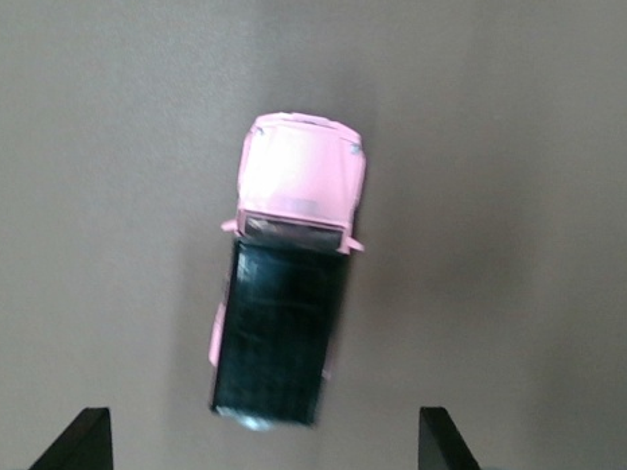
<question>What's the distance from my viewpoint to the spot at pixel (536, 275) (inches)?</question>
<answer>Depth: 9.7 inches.</answer>
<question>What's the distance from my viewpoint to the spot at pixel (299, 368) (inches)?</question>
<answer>Depth: 7.7 inches.</answer>
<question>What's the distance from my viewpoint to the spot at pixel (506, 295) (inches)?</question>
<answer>Depth: 9.7 inches.</answer>
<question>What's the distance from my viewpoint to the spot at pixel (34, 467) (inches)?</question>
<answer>Depth: 4.6 inches.</answer>
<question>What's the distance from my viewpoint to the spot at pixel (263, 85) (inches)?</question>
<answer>Depth: 8.9 inches.</answer>
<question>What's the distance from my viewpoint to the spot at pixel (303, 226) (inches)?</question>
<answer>Depth: 7.5 inches.</answer>
